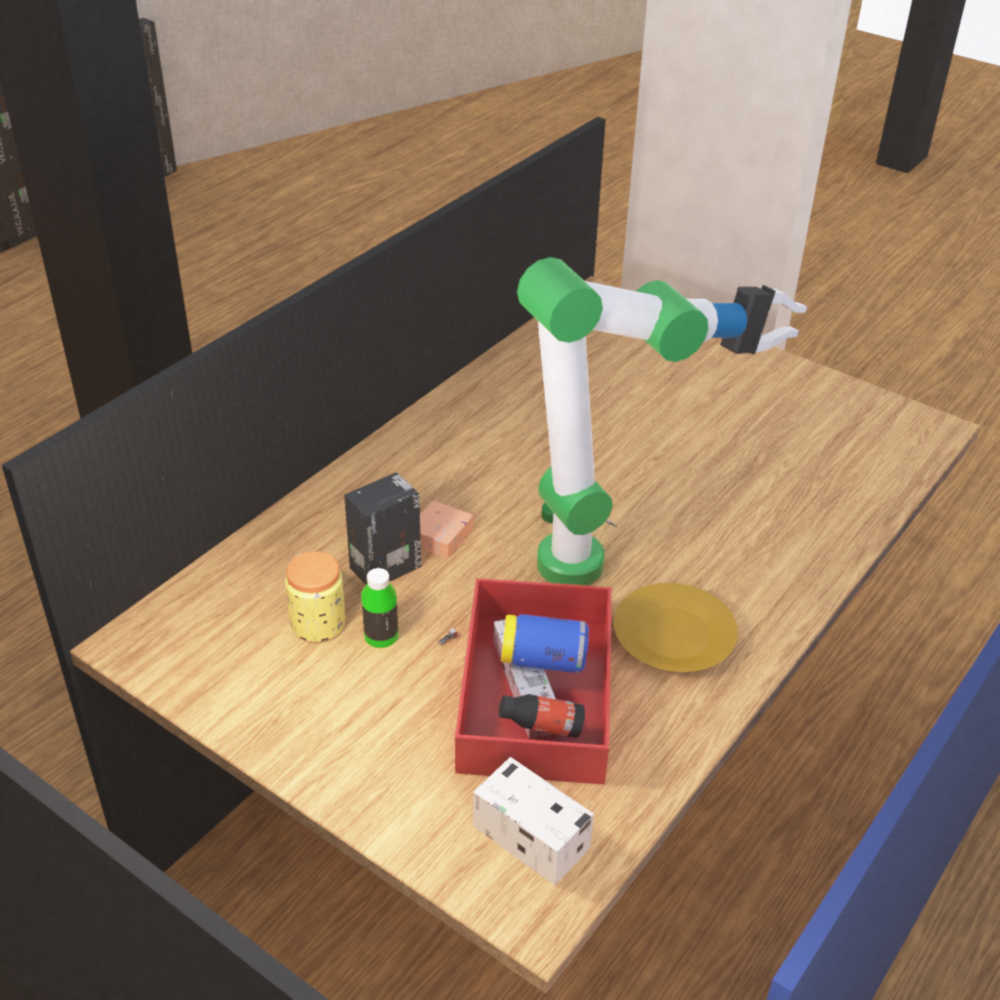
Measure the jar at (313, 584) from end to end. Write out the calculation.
Actual size ≈ 13.1 cm
Endpoints: (310, 552), (320, 640)
Size in the image = √((320 - 310)² + (640 - 552)²) = 89 px
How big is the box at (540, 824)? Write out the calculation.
Actual size ≈ 15.1 cm
Endpoints: (483, 783), (582, 855)
Size in the image = √((582 - 483)² + (855 - 783)²) = 122 px
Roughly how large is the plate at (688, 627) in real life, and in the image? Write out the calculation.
Actual size ≈ 18.3 cm
Endpoints: (614, 627), (737, 627)
Size in the image = 737 - 614 = 123 px
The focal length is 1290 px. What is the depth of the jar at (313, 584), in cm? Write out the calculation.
Distance = focal length · actual size / size in the image = 1290 · 13.1 / 89 = 189.9 cm
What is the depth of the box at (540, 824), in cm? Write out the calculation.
Distance = focal length · actual size / size in the image = 1290 · 15.1 / 122 = 159.7 cm
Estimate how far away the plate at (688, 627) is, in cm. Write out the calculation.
Distance = focal length · actual size / size in the image = 1290 · 18.3 / 123 = 191.9 cm
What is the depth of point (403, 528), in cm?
195.2
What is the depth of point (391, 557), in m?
1.971
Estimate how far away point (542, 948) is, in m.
1.529
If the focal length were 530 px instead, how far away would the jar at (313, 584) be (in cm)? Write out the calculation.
Distance = focal length · actual size / size in the image = 530 · 13.1 / 89 = 78.0 cm
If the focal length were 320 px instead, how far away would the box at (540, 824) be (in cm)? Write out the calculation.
Distance = focal length · actual size / size in the image = 320 · 15.1 / 122 = 39.6 cm
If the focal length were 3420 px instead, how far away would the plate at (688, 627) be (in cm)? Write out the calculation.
Distance = focal length · actual size / size in the image = 3420 · 18.3 / 123 = 508.8 cm
